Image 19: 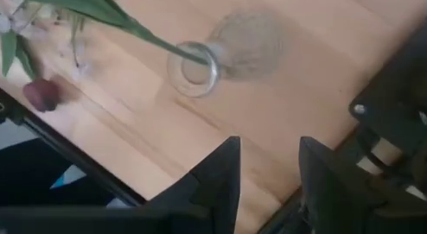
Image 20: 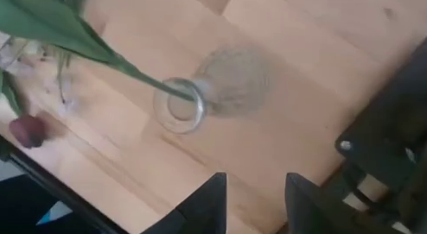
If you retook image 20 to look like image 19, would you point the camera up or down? down
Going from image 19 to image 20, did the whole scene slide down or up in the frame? down
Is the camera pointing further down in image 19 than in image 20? yes
